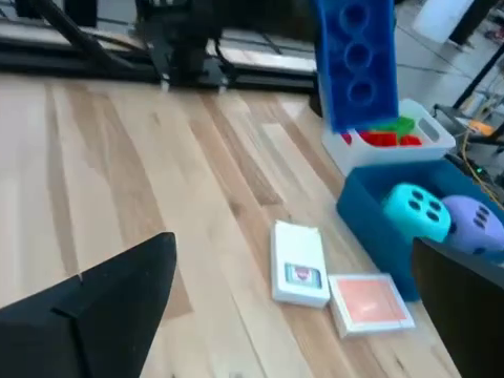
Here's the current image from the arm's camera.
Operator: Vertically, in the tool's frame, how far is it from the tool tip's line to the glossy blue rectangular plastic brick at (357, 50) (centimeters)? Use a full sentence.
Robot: In tool coordinates, the vertical delta from the gripper's pointing axis to the glossy blue rectangular plastic brick at (357, 50) is 6.1 centimeters up.
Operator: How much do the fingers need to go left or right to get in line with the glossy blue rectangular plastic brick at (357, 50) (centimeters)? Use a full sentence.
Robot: Compared with the fingertips, the glossy blue rectangular plastic brick at (357, 50) sits off to the side by 3.2 centimeters to the right.
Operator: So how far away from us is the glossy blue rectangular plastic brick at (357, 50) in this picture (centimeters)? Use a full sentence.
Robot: The distance from the camera to the glossy blue rectangular plastic brick at (357, 50) is 15.3 centimeters.
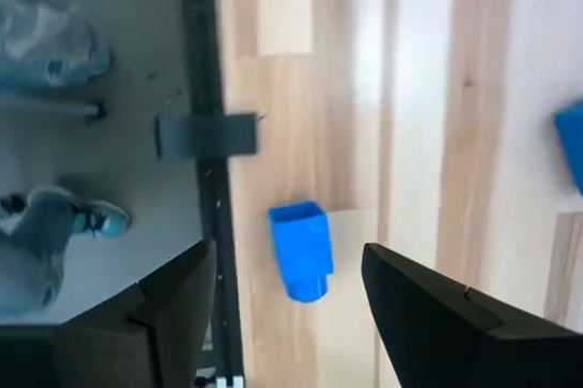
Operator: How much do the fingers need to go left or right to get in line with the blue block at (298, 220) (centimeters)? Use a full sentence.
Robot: Compared with the fingertips, the blue block at (298, 220) sits off to the side by 1.3 centimeters to the right.
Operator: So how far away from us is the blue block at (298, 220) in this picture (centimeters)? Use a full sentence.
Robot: The distance from the camera to the blue block at (298, 220) is 19.9 centimeters.
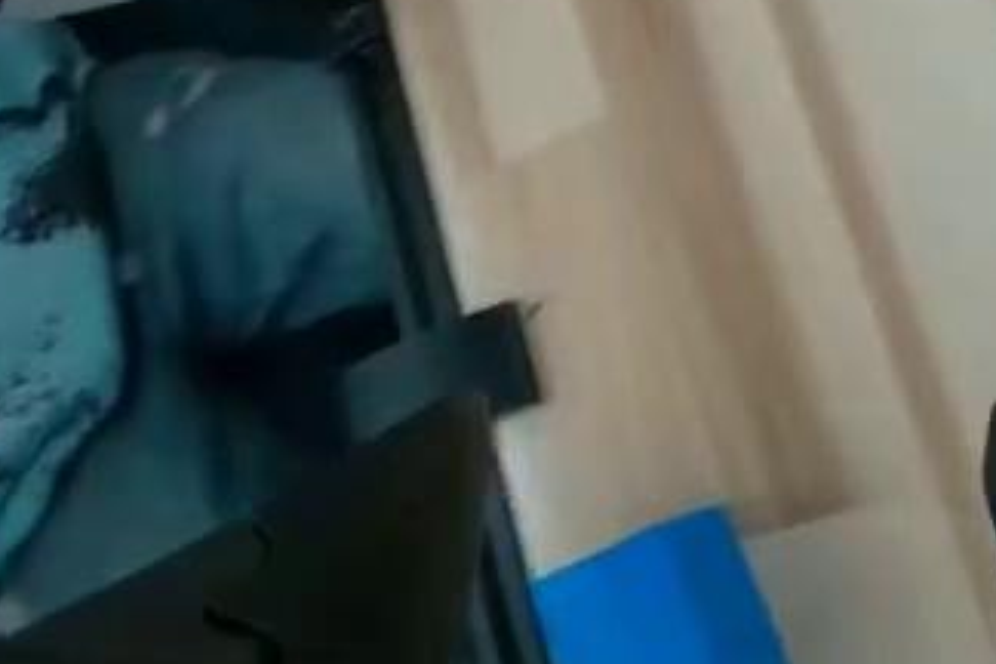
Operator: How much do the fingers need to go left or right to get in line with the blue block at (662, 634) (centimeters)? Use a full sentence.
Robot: Compared with the fingertips, the blue block at (662, 634) sits off to the side by 0.8 centimeters to the left.
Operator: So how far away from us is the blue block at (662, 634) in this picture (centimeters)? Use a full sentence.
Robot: The distance from the camera to the blue block at (662, 634) is 18.1 centimeters.
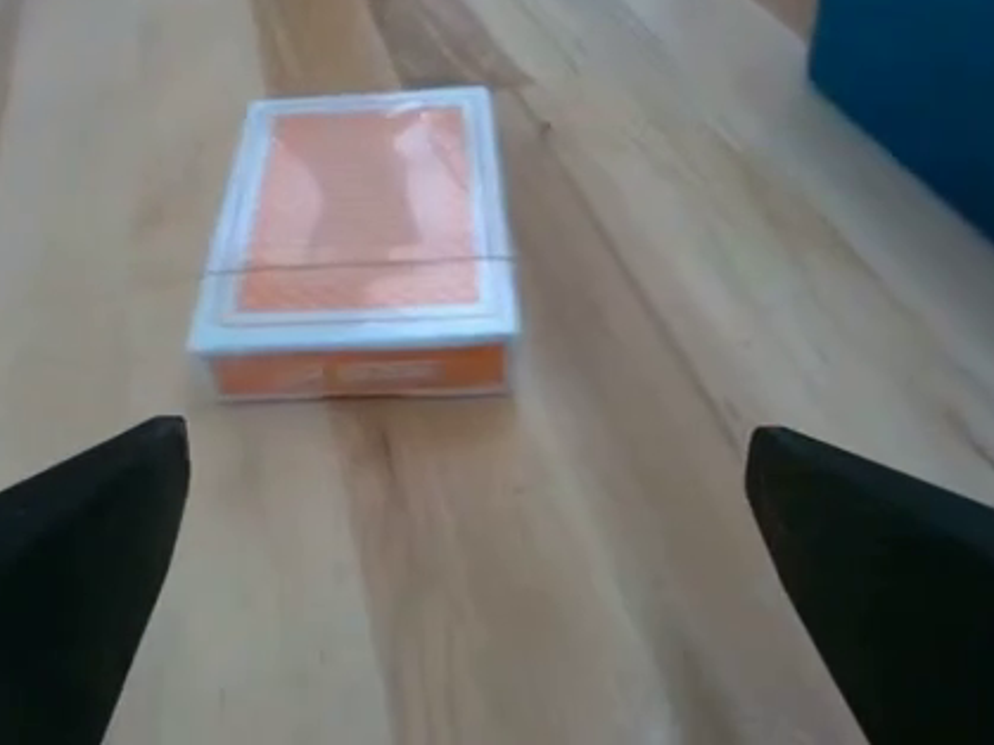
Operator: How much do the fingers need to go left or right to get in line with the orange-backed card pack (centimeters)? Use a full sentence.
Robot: Compared with the fingertips, the orange-backed card pack sits off to the side by 1.9 centimeters to the left.
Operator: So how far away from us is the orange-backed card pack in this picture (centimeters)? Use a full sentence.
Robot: The distance from the camera to the orange-backed card pack is 16.5 centimeters.
